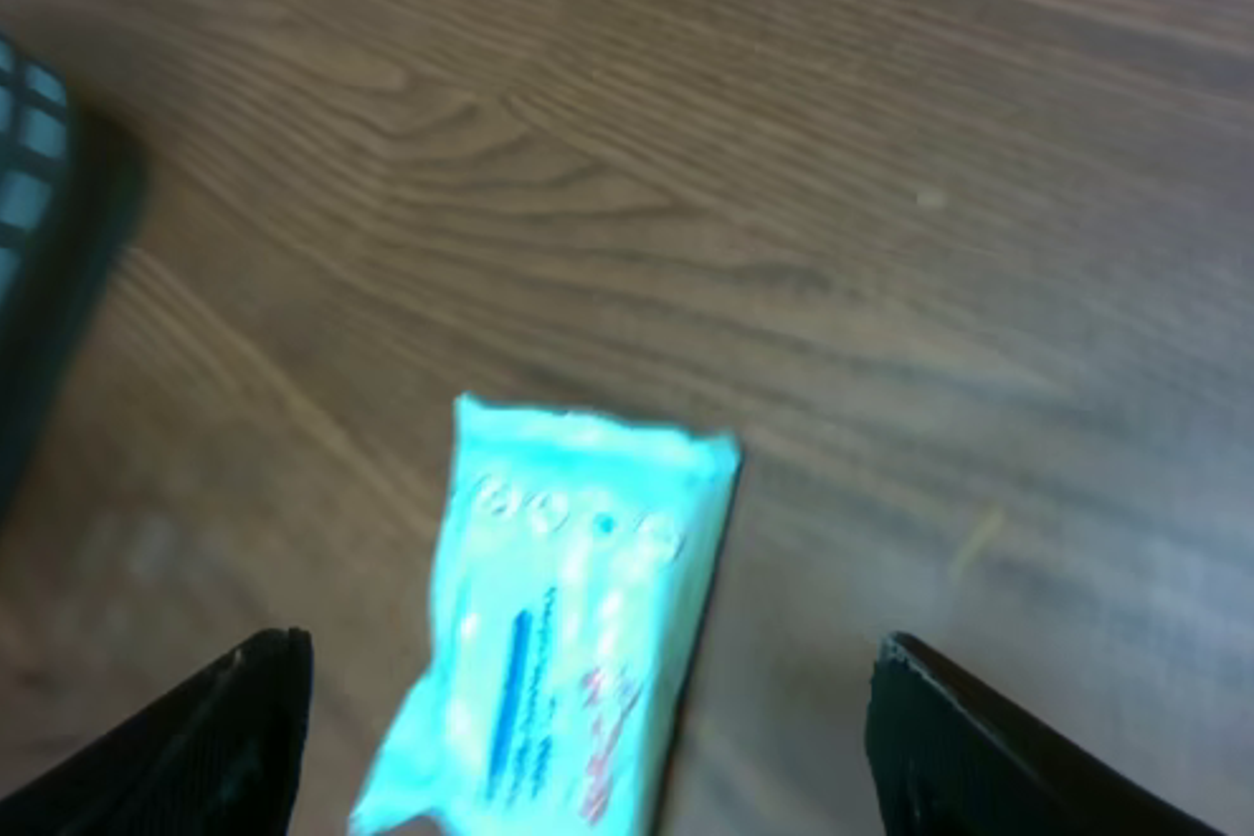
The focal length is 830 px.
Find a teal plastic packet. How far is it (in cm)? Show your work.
Location: (523, 751)
Edges: (432, 608), (685, 670)
Span in pixels = √((685 - 432)² + (670 - 608)²) = 260 px
Real span ≈ 7.1 cm
Distance from the camera = focal length × real span / span in pixels = 830 × 7.1 / 260 = 22.7 cm
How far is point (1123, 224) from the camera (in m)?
0.201
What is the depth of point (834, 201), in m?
0.234
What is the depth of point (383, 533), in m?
0.276
